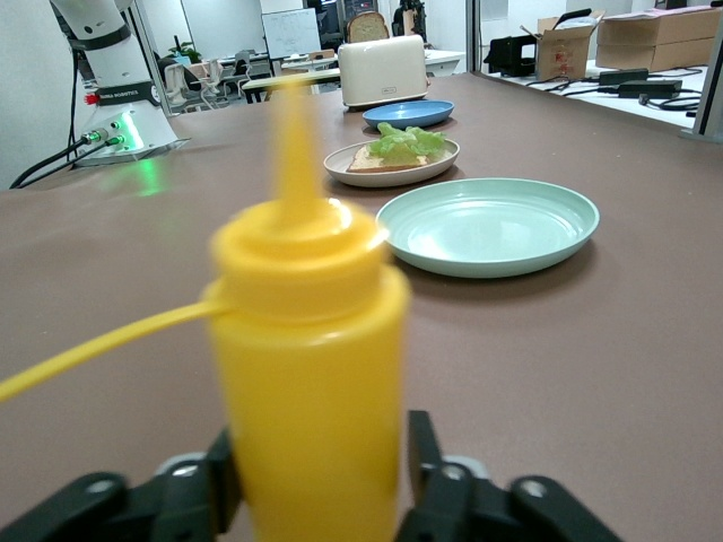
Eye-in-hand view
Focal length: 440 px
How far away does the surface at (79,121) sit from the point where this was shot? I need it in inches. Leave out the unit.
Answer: 42.3
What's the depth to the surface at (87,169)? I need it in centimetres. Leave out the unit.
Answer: 91.7
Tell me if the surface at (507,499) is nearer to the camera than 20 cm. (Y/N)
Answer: Y.
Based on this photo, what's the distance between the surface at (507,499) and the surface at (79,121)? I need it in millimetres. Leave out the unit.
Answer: 1293
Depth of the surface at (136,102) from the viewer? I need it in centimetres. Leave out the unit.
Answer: 97.6
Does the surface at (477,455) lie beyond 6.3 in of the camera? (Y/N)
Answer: Y.
